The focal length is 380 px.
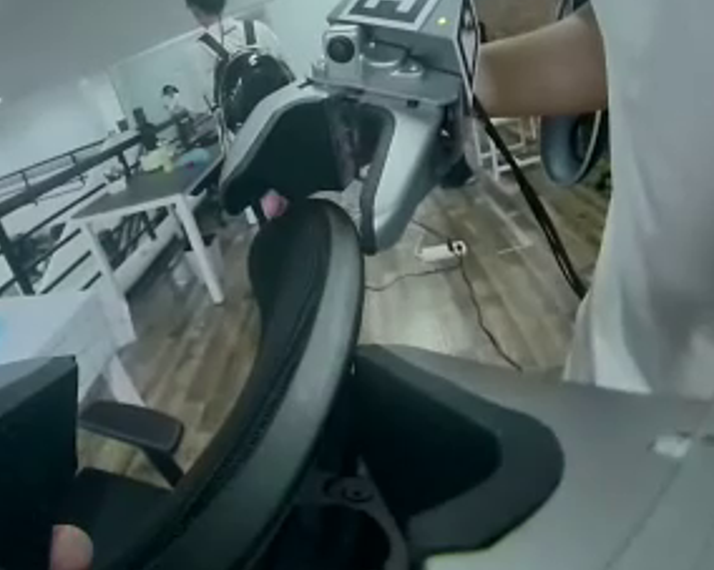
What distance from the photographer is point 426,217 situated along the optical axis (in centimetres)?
243.1

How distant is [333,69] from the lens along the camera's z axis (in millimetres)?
222

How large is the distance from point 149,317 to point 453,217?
1902mm

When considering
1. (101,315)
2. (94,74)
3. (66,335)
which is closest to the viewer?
(66,335)

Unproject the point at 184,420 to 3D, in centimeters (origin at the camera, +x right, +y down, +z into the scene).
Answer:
(-63.8, 58.0, 146.9)

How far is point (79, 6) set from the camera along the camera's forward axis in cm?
324.8

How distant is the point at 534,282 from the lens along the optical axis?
179.4 centimetres

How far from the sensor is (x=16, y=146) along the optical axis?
12.693 feet

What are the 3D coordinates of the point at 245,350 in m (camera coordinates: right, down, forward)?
(-0.496, 0.318, 1.783)

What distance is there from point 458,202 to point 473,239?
0.446 metres

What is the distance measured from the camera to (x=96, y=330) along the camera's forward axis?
912mm

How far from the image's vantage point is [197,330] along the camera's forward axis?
6.389 ft

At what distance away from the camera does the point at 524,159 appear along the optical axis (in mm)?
2751

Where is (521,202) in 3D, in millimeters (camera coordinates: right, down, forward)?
(984, -436, 2335)

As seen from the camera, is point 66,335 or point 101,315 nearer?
point 66,335

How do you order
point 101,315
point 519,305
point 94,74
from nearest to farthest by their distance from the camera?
point 101,315 → point 519,305 → point 94,74

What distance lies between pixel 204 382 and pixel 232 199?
1593mm

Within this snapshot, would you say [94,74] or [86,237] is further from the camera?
[94,74]

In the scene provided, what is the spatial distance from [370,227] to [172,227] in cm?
328.8

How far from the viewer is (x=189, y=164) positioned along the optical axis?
2206mm

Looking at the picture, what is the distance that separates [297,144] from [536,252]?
1.935m

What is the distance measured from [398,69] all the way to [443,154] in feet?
0.205
